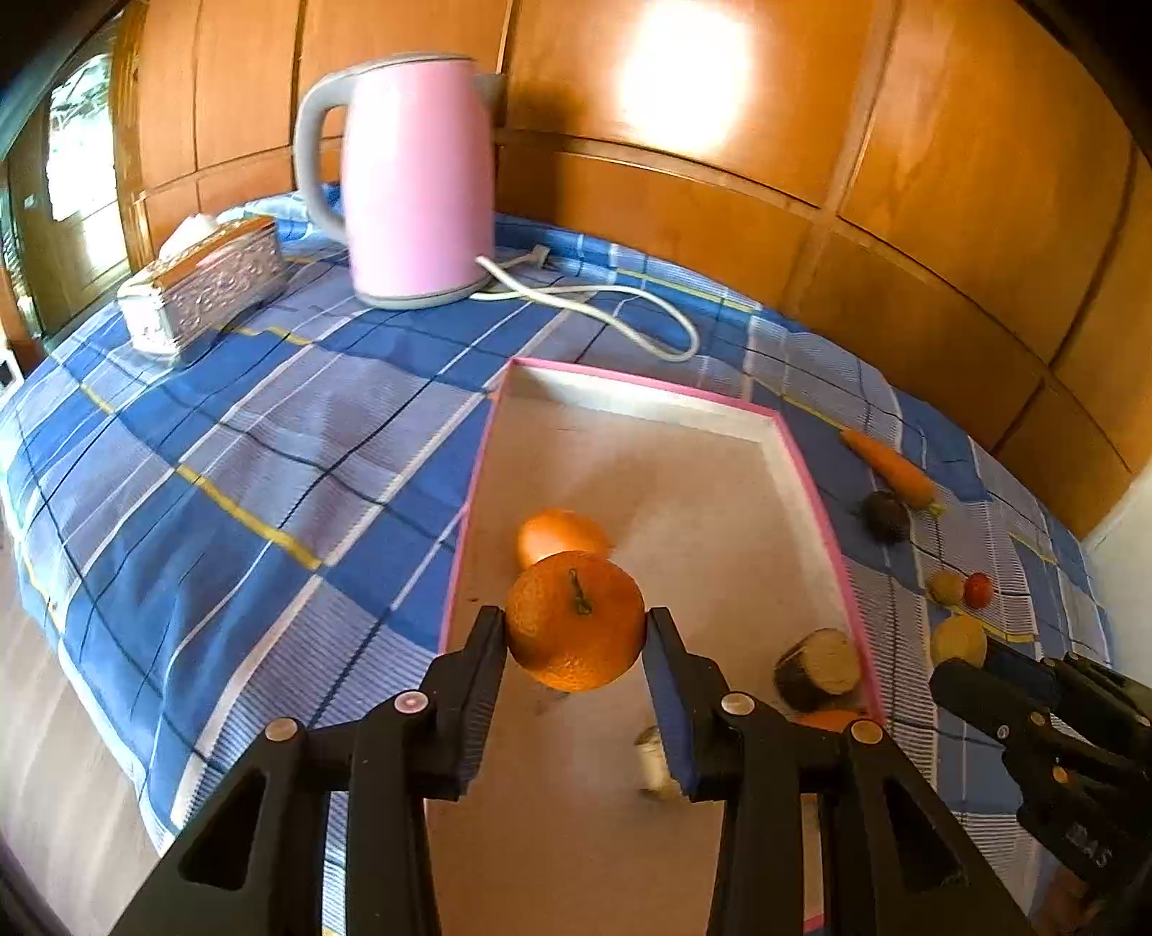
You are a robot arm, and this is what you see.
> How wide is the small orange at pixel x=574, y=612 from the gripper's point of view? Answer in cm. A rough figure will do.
3
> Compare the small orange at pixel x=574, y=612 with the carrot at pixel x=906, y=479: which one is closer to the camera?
small orange
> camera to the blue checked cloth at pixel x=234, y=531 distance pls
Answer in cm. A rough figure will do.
18
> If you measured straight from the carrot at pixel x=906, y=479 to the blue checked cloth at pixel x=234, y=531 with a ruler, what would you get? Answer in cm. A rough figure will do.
47
